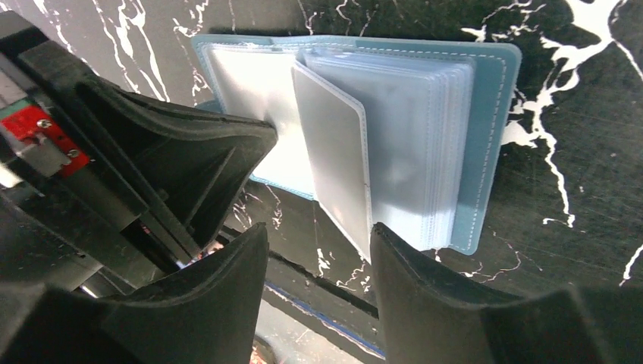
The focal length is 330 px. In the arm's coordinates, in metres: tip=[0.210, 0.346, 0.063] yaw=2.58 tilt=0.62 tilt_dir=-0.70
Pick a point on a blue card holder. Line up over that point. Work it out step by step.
Blue card holder: at (414, 94)
Where the gripper would land: (350, 190)
Offset right in the picture ≈ 0.020 m
Offset up in the picture ≈ 0.059 m
Picture right, in the arm's axes = (cos(yaw), sin(yaw)) = (cos(2.58), sin(2.58)) = (-0.846, 0.533)
Picture up, in the arm's axes = (-sin(yaw), cos(yaw)) = (-0.533, -0.846)
Move = offset right × picture right + offset up × picture up = 0.020 × (-0.846, 0.533) + 0.059 × (-0.533, -0.846) = (-0.048, -0.039) m
Target = tip + move = (0.210, 0.346) + (-0.048, -0.039) = (0.162, 0.307) m
Length of the move = √((-0.048)² + (-0.039)²) = 0.062 m
Lined up before moving (within 0.02 m)? 0.062 ≥ 0.02, so no
